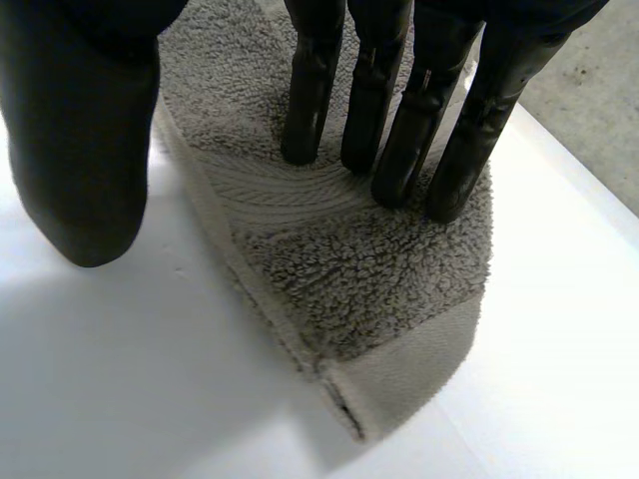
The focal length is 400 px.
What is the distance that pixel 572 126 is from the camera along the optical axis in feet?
1.76

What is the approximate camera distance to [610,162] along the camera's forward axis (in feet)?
1.69

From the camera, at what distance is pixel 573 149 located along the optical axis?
0.54 meters

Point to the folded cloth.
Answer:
(349, 270)

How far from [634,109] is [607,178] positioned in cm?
8.8

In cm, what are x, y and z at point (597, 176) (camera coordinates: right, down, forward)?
(38.1, -8.1, 52.7)

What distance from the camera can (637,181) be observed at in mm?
501

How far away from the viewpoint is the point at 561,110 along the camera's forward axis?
540mm

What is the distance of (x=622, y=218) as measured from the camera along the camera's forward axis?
462 millimetres

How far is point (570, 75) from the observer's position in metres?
0.53

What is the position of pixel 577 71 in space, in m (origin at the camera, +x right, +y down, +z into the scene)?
(0.349, -0.220, 0.519)

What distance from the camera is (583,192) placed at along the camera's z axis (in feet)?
1.50
